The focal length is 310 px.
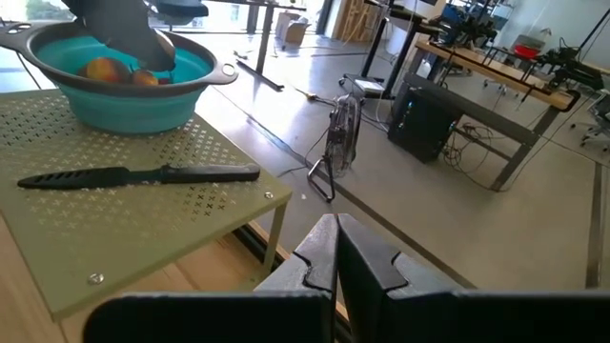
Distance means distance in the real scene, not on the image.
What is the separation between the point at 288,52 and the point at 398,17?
180.2 centimetres

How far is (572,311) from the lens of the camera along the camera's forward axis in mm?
34

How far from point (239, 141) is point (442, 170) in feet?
5.94

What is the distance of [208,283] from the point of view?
0.40 m

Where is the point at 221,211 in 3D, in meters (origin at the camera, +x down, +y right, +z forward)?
(0.041, -0.090, 0.308)

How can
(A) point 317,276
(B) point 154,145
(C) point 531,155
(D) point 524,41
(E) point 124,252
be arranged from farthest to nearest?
(C) point 531,155, (D) point 524,41, (B) point 154,145, (E) point 124,252, (A) point 317,276

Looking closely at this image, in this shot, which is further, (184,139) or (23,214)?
(184,139)

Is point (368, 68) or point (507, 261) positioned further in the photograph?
point (368, 68)

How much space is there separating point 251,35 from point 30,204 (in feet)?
14.73

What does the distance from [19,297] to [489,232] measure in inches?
97.92

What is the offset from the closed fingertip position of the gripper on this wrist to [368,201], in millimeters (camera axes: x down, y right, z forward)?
(190, 381, 2002)

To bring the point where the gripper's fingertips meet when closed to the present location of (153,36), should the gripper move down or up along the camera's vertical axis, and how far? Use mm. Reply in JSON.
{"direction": "up", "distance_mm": 165}

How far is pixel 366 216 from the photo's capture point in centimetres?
198.0

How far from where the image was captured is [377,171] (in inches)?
97.48

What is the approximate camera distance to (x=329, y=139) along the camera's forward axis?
1910 mm

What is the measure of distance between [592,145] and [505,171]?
3110 millimetres

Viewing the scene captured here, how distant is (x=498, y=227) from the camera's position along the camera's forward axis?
229.1cm

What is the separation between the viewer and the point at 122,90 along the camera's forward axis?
0.30 metres

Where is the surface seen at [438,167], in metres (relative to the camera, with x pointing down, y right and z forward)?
(-0.035, 1.171, 2.818)

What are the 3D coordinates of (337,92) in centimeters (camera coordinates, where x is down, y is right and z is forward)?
(-90.9, 31.0, 358.1)

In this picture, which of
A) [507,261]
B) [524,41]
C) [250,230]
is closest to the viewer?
[250,230]

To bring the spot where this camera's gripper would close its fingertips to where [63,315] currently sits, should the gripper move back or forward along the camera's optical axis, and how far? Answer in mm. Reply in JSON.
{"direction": "forward", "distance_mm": 95}

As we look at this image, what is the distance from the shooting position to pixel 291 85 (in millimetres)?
3402

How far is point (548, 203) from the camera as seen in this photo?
280.0 cm

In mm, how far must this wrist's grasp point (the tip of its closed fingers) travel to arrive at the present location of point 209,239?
210

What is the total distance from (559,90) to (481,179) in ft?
3.00

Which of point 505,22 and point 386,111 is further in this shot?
point 505,22
